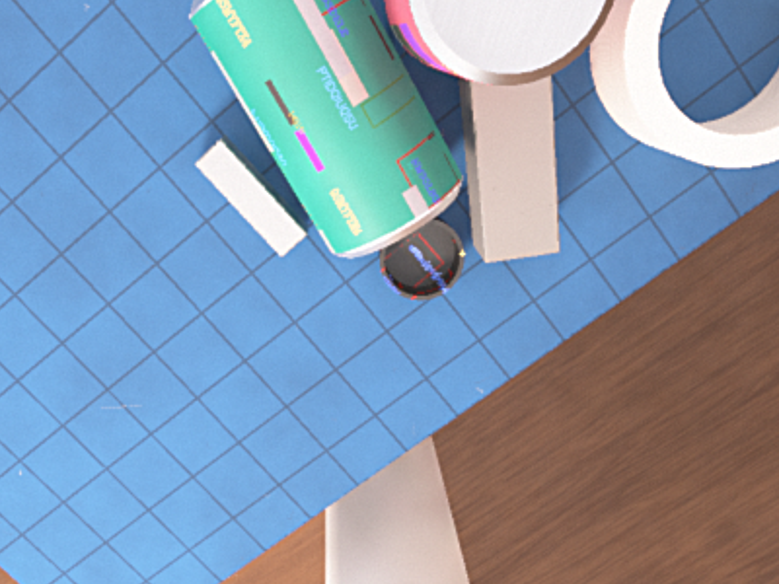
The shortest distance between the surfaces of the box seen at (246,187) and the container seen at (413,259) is 4 cm.
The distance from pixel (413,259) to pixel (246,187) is 9 cm.
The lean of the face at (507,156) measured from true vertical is 90 degrees.
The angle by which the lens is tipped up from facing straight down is 17 degrees.
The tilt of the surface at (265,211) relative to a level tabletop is 1 degree.
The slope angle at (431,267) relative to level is 1 degree.
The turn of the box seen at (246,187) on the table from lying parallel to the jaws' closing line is 50 degrees.
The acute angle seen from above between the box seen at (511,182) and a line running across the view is 83 degrees.
